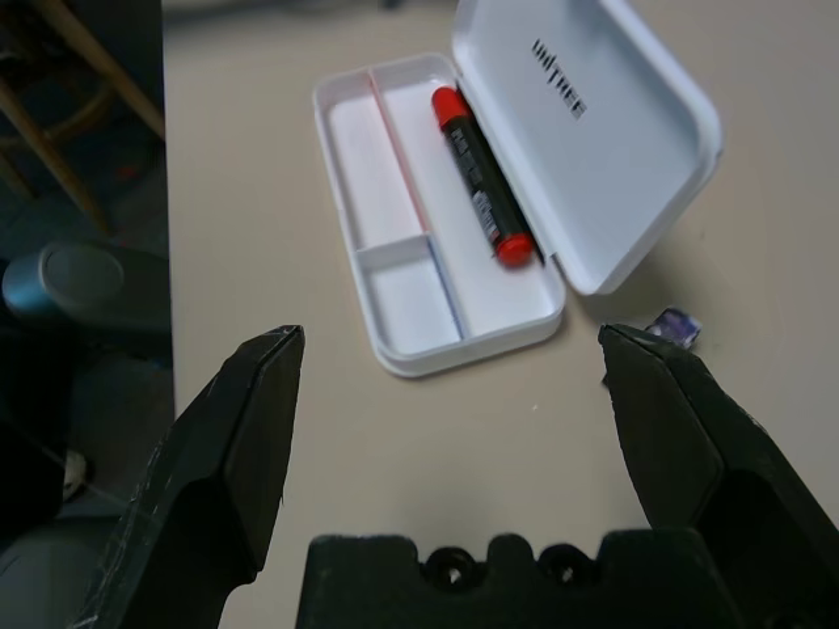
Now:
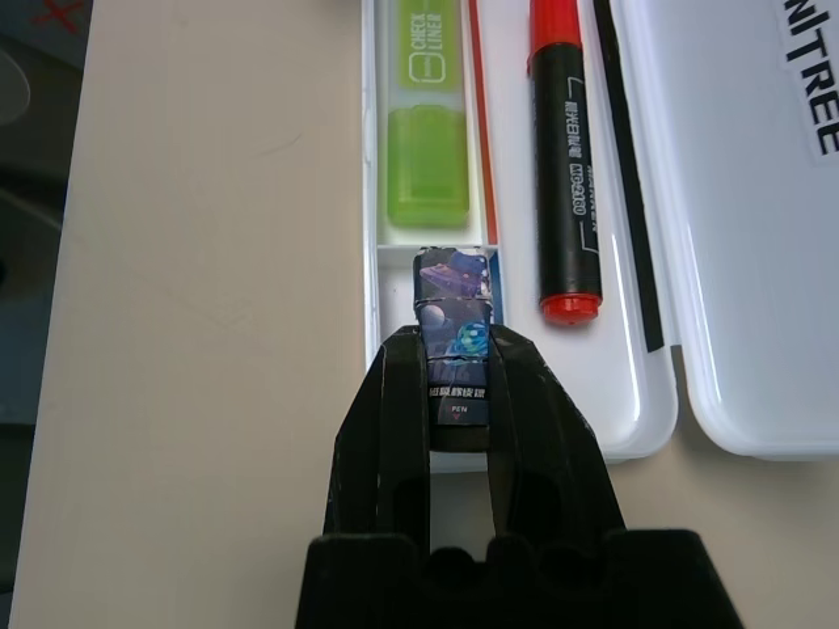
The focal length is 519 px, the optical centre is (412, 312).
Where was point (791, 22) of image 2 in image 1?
[544, 66]
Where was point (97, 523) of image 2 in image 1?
hidden
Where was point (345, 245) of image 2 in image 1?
[340, 264]
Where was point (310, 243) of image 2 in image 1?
[317, 268]
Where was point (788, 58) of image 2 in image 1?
[548, 81]
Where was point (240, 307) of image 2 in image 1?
[281, 313]
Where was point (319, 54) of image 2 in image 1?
[301, 166]
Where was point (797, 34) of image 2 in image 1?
[548, 70]
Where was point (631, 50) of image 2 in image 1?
[485, 109]
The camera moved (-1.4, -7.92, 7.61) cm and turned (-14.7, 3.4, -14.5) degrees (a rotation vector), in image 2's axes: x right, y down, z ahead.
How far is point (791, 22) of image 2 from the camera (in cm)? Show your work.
In image 1: (544, 66)
Lens distortion: small
With the camera's turn undone = (544, 66) rotated by (14.7, -3.4, 14.5) degrees = (615, -69)
Parallax in x = 615 - 791 = -176 px
Pixels from centre = 615 - 412 = 203 px
Depth = (focal length × move right - pixels from centre × move ahead) / parallax = (519 × (-1.4) - 203 × 7.61) / (-176) = (-726.6 - 1544.83) / (-176) = -2271.43 / (-176) = 12.9 cm
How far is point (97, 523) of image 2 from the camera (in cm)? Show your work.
In image 1: hidden, so can't triangulate
Depth by eye ≈ 14.7 cm
